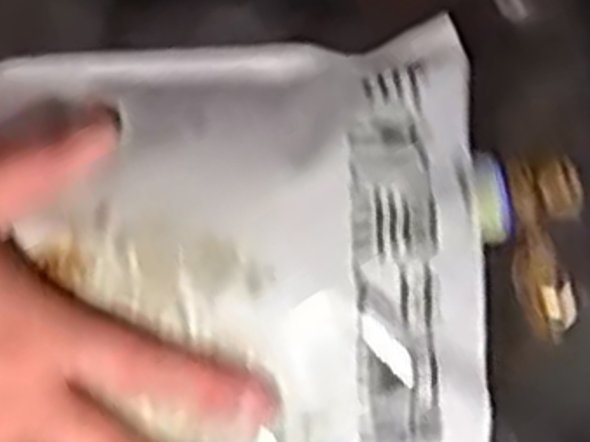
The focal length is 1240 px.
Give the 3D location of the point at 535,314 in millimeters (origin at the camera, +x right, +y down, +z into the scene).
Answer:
(80, 31, 413)

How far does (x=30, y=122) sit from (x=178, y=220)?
0.066m

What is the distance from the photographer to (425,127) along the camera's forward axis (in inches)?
16.12

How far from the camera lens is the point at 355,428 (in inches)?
16.15

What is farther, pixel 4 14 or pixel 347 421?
pixel 4 14

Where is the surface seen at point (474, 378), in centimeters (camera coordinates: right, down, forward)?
(5.8, 5.1, 40.3)

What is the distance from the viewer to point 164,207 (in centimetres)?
40.6

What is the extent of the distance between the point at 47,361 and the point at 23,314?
1.7 cm

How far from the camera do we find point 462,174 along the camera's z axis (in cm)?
41.0

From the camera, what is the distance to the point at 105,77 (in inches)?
17.38

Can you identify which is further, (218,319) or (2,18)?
(2,18)

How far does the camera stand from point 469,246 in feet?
1.328

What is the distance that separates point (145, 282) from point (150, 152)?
1.77 inches

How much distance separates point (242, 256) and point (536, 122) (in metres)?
0.110

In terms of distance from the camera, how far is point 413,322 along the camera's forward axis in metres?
0.402

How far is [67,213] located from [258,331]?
0.075 m

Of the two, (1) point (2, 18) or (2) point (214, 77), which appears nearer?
(2) point (214, 77)

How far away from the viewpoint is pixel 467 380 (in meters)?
0.403

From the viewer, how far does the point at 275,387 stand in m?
0.404

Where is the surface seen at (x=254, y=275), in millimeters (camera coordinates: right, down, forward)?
(-13, 17, 398)

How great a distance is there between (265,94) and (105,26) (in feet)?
0.936
